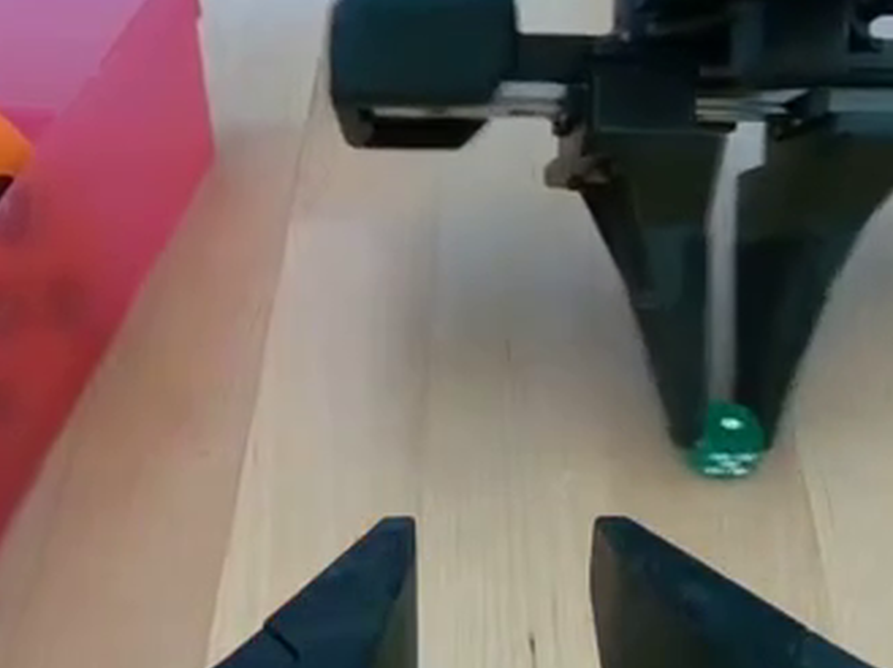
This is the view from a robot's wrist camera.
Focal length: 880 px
- Determine the axial distance between the fingertips and the green die seen at x=723, y=443. Measure in inches. No need to be exact.
- 4 inches.
- does the gripper's pointing line pass within 1.2 inches of the green die seen at x=723, y=443
(Y/N)
- N.
